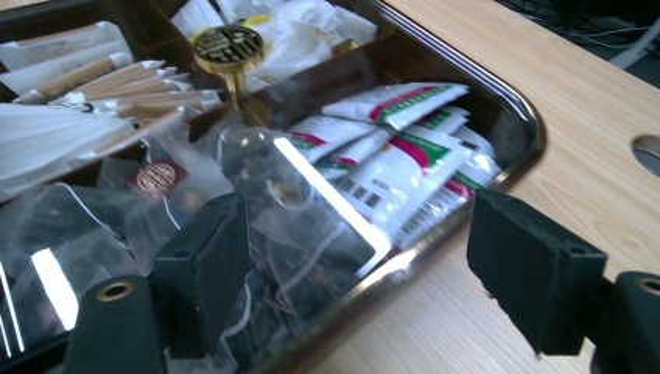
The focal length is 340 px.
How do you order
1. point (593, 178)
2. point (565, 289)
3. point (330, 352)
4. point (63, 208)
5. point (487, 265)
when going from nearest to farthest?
point (565, 289), point (487, 265), point (63, 208), point (330, 352), point (593, 178)

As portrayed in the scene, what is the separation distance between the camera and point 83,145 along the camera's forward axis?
157mm

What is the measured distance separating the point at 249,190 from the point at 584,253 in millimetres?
120

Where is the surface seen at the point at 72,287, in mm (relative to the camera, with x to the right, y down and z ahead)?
(-94, 37, 123)

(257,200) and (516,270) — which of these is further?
(257,200)

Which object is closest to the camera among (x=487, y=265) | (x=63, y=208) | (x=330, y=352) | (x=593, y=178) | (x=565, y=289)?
(x=565, y=289)

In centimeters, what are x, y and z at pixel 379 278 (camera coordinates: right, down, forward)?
(1.8, 3.3, 12.3)

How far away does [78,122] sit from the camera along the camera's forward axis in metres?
0.164

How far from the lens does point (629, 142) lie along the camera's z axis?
264 mm

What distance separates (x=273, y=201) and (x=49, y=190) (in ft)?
0.305

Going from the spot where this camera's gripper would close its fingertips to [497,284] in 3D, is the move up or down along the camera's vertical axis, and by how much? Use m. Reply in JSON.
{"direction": "down", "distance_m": 0.018}

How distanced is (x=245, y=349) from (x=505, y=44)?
0.352 meters

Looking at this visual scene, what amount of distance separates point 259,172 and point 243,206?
0.062 metres

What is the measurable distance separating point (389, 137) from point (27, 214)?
0.168 metres

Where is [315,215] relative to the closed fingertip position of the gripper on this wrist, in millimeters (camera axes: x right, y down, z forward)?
(-15, 6, 31)

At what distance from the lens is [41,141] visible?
157 millimetres

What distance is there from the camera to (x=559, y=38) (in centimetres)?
34.0

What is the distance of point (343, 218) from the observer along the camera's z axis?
0.463 ft

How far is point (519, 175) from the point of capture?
0.160m

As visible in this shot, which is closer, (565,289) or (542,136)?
(565,289)

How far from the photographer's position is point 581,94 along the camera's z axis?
0.963ft

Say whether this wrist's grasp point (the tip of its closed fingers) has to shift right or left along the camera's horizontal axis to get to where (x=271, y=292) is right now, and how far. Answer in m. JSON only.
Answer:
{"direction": "left", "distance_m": 0.032}

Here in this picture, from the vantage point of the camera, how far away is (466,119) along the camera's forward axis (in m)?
0.198

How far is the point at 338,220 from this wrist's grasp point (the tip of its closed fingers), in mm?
30

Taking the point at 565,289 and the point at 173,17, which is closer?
the point at 565,289

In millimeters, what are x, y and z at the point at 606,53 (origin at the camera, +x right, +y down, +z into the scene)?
(1191, -572, 1445)
